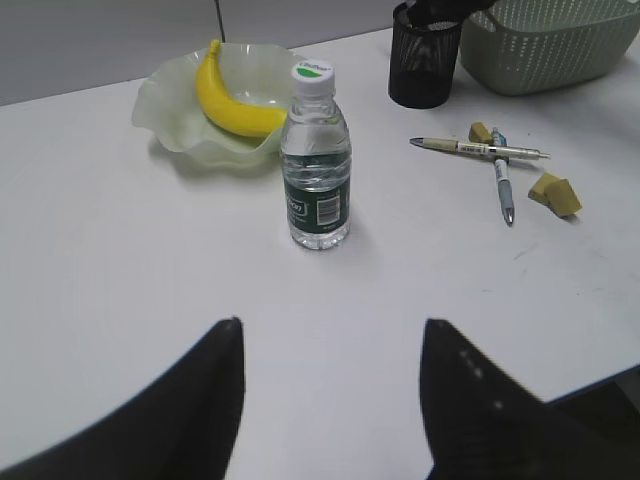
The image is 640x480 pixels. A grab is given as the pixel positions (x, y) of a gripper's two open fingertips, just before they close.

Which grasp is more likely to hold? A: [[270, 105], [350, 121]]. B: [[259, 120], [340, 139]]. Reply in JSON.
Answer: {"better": "A", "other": "slips"}

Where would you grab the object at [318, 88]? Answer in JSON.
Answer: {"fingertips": [[276, 115], [351, 111]]}

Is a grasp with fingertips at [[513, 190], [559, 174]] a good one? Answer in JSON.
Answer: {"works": false, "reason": "slips"}

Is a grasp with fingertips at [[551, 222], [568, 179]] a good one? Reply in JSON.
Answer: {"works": true}

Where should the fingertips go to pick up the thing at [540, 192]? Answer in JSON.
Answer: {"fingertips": [[533, 212], [583, 197]]}

